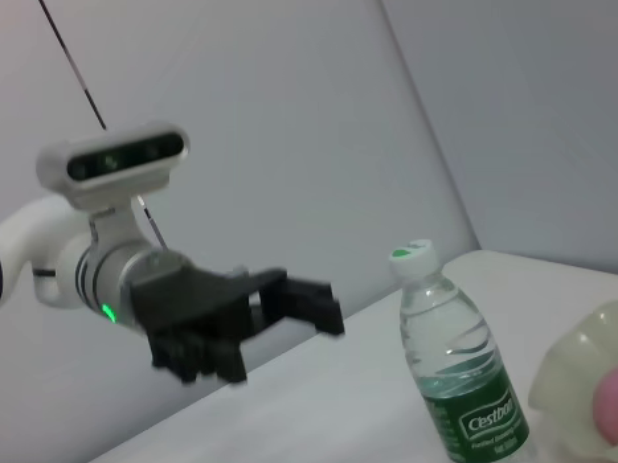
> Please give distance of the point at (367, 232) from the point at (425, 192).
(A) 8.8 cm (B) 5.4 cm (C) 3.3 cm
(A)
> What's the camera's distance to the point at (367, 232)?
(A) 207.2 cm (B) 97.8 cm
(B)
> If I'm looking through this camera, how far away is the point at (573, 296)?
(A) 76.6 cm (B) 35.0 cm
(A)
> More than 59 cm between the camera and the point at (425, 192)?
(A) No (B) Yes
(B)
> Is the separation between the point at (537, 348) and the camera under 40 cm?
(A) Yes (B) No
(B)
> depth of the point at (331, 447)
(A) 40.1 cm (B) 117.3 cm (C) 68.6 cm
(C)
